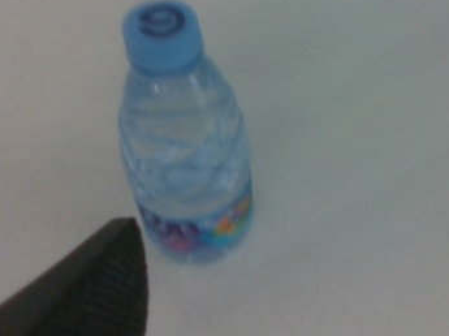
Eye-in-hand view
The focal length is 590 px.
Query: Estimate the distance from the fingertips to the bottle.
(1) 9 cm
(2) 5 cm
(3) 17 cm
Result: (3) 17 cm
